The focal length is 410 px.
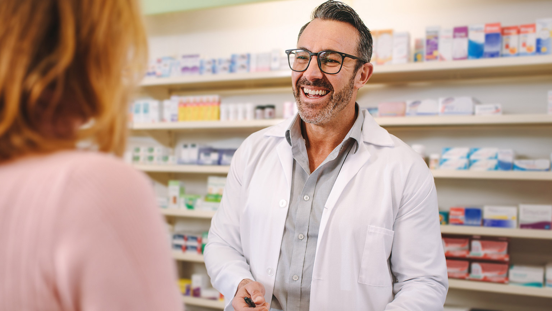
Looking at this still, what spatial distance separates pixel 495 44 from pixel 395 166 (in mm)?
1410

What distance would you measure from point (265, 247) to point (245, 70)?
1.78m

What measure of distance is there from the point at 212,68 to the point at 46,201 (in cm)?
272

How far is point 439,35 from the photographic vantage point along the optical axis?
2.51 meters

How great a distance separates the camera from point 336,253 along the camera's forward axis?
143 cm

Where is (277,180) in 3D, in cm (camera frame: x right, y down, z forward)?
(0, 10, 159)

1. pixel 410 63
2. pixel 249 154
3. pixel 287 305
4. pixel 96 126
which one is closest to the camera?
pixel 96 126

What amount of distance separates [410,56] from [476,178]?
36.4 inches

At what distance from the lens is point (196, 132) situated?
3473 mm

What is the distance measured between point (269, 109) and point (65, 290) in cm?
253

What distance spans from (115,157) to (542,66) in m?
2.65

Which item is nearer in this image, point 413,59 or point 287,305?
point 287,305

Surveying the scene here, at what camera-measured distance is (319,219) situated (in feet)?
4.81

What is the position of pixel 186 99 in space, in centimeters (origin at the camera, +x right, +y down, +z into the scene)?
(-69, -43, 314)

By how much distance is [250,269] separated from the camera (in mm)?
1580

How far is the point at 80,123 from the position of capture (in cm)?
52

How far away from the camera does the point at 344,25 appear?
1.64 meters

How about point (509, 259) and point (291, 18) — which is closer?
point (509, 259)

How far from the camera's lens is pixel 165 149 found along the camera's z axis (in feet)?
10.8

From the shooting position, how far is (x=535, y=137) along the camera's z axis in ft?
8.48

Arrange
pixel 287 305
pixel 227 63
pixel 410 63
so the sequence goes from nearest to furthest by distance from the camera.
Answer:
pixel 287 305 → pixel 410 63 → pixel 227 63

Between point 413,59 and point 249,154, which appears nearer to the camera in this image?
point 249,154

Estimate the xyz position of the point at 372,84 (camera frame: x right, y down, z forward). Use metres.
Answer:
(0.69, -0.51, 2.91)
